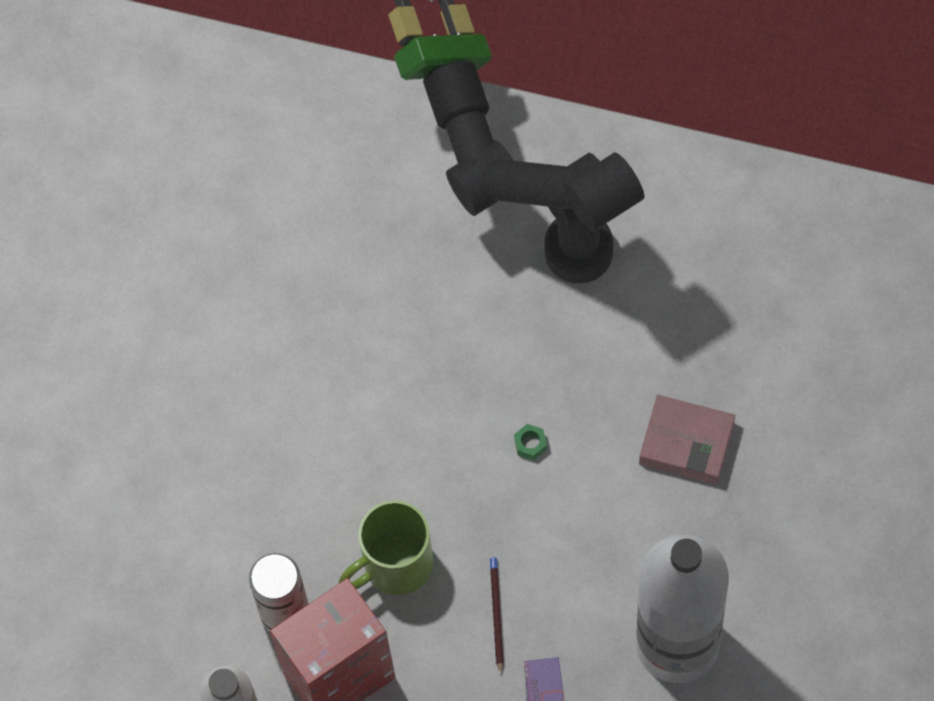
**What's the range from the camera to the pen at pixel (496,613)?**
roughly 3.43 m

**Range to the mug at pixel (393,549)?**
roughly 3.47 m

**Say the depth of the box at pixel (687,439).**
roughly 3.47 m

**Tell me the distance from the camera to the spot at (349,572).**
roughly 3.38 m

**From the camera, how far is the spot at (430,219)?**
roughly 3.61 m

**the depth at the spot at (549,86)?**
roughly 4.66 m

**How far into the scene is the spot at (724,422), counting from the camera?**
roughly 3.48 m

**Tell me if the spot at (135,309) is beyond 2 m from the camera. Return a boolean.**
true

